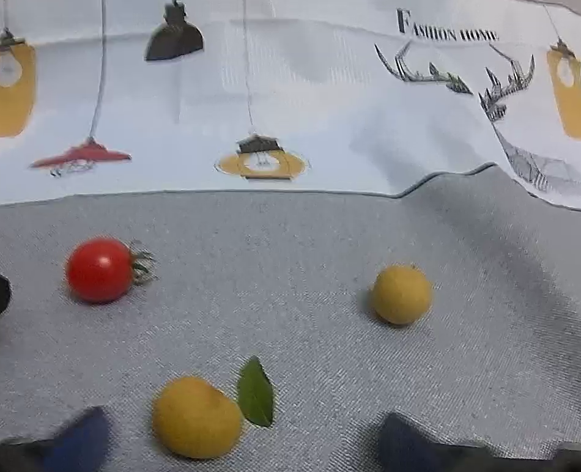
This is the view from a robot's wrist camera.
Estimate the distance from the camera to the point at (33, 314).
It's roughly 0.183 metres from the lens.

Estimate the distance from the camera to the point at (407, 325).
It's roughly 0.197 metres from the lens.

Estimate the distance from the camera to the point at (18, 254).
It's roughly 0.220 metres from the lens.

